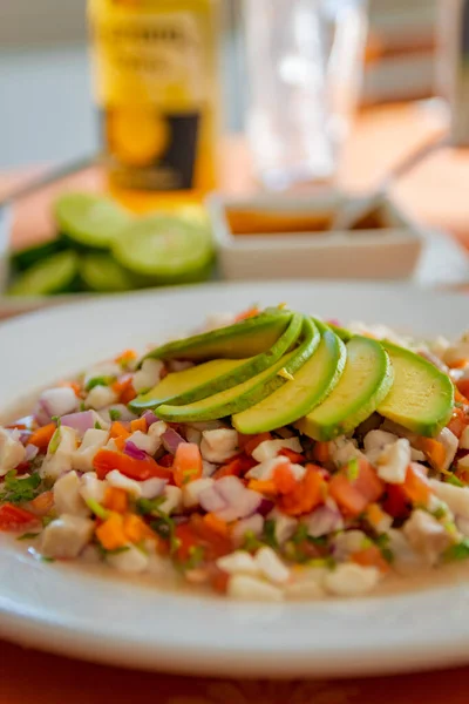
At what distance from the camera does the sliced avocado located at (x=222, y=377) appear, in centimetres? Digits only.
44.0
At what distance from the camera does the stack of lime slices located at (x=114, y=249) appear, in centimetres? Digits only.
60.3
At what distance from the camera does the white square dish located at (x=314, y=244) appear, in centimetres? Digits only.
58.9
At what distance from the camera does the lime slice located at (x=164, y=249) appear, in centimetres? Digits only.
60.5
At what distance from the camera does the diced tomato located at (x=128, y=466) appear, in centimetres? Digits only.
42.3
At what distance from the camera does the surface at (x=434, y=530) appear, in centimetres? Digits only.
39.6
